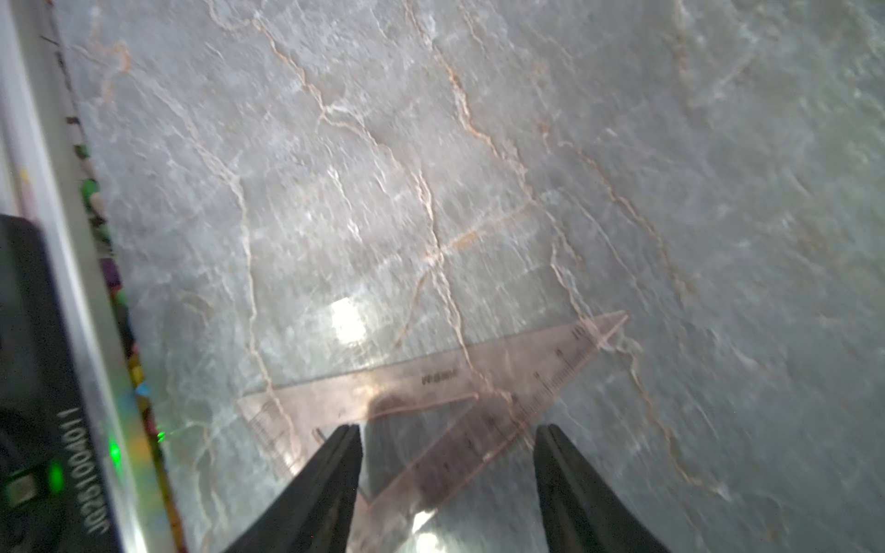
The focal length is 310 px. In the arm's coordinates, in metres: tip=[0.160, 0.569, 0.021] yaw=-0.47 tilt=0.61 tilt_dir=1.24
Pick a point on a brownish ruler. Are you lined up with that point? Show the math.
Brownish ruler: at (514, 371)
Where the gripper would land, going straight down: (447, 439)
Offset right in the image ≈ 0.021 m
Offset up in the image ≈ 0.021 m
Image right, in the arm's axes = (cos(yaw), sin(yaw)) = (cos(-0.47), sin(-0.47)) = (0.892, -0.453)
Image up, in the arm's axes = (-sin(yaw), cos(yaw)) = (0.453, 0.892)
Move = offset right * image right + offset up * image up = 0.021 * (0.892, -0.453) + 0.021 * (0.453, 0.892) = (0.028, 0.009) m
New position = tip + move = (0.160, 0.569) + (0.028, 0.009) = (0.188, 0.578) m
Length of the move = sqrt(0.028^2 + 0.009^2) = 0.029 m
Lined up (within 0.02 m)? 0.029 >= 0.02, so no
